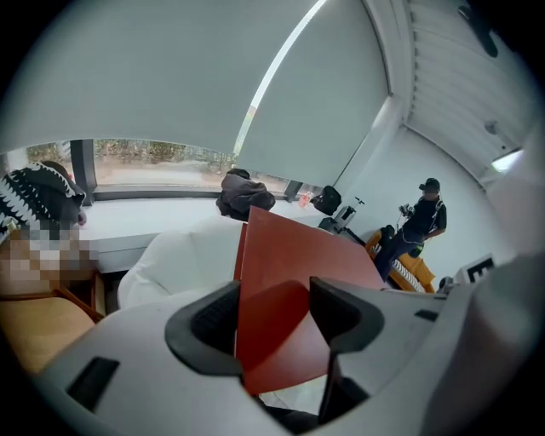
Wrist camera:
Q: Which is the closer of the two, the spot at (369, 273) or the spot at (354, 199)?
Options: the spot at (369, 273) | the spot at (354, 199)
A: the spot at (369, 273)
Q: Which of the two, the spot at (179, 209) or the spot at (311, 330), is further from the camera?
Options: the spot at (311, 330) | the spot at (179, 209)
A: the spot at (179, 209)
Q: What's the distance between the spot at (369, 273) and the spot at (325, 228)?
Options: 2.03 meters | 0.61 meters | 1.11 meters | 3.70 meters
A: 2.03 meters
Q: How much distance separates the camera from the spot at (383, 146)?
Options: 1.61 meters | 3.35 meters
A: 1.61 meters
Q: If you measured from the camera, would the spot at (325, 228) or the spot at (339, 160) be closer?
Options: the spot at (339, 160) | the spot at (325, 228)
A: the spot at (339, 160)
